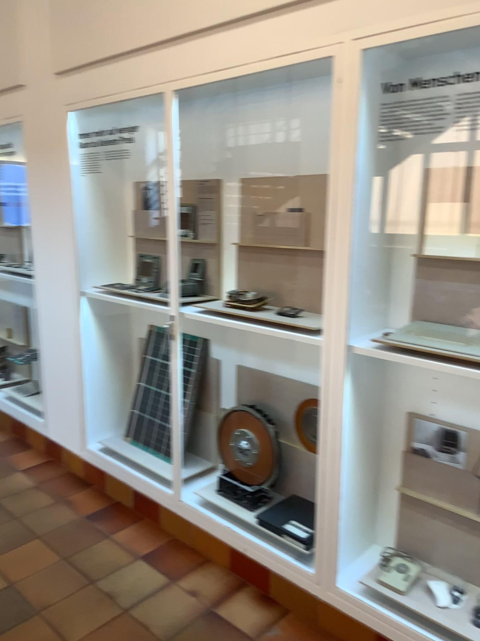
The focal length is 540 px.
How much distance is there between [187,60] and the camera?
7.40ft

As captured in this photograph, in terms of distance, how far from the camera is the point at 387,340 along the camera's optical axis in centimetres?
191

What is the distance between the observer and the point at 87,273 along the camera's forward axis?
3.20m

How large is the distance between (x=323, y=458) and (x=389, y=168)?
114 centimetres

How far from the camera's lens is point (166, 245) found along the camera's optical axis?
2.47 m

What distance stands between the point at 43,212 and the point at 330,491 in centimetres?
233

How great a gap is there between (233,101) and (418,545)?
2.15m

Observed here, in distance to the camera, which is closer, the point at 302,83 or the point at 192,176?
the point at 302,83

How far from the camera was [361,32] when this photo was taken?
67.1 inches

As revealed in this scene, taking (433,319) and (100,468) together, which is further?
(100,468)

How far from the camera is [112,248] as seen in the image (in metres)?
3.33

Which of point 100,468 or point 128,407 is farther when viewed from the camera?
point 128,407

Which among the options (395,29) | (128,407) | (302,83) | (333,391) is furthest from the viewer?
(128,407)

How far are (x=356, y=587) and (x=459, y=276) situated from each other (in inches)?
49.9

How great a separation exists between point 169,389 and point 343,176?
4.42 feet

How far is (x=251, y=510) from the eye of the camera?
102 inches

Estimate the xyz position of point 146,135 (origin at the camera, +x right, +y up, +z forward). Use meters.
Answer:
(-0.54, 1.07, 3.14)

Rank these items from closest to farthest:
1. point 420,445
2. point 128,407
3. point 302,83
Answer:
1. point 420,445
2. point 302,83
3. point 128,407

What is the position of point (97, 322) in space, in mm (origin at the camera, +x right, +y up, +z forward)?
(-871, -12, 3331)

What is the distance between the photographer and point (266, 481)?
2.71 metres

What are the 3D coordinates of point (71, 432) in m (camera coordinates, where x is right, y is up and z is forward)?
(-1.06, -0.71, 3.44)

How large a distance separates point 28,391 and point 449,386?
3352 mm

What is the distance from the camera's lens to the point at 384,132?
208 cm
